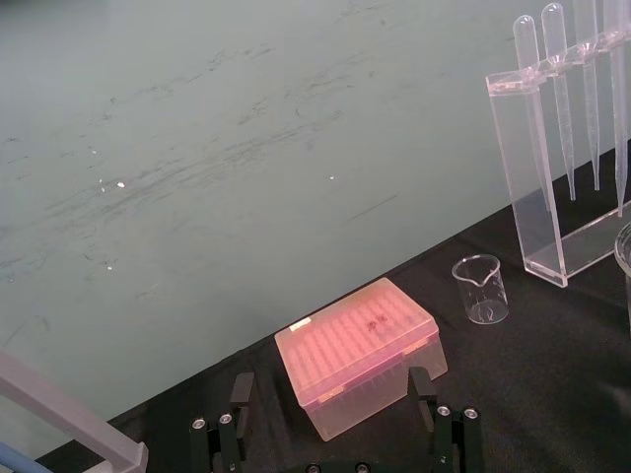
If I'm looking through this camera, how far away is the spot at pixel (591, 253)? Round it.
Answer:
33 centimeters, roughly.
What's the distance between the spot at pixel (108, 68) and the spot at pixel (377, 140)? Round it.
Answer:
Around 42 centimeters.
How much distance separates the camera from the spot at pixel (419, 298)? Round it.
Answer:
The depth is 41 centimeters.
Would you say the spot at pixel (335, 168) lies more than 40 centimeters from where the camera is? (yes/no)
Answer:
Yes
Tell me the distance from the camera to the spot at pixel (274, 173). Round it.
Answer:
About 64 centimeters.
